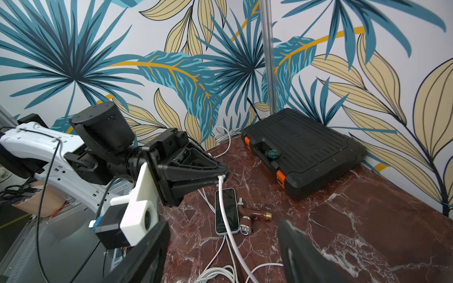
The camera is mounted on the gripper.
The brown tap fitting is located 43.4 cm from the end effector's fingertips.
